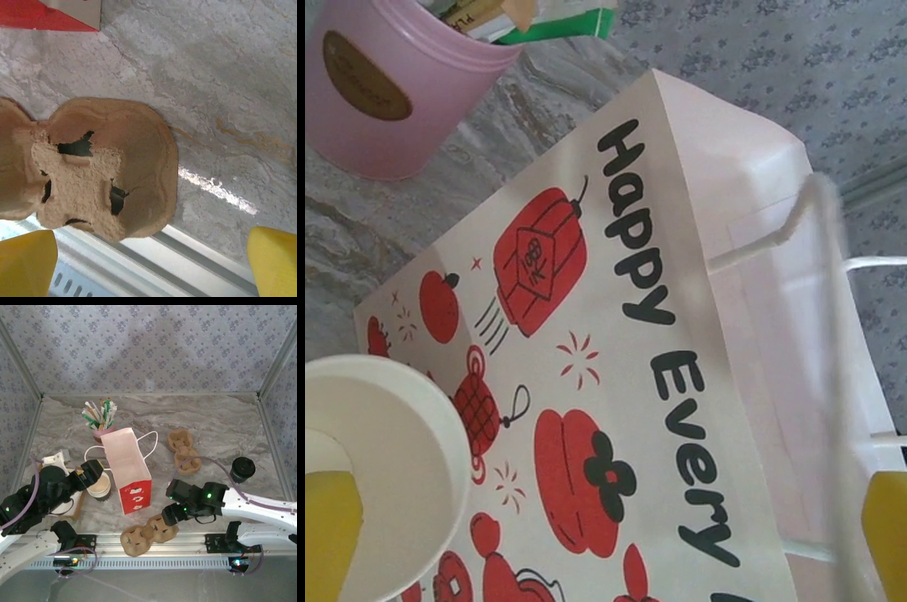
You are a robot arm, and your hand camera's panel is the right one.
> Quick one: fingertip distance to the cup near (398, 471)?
6.4 inches
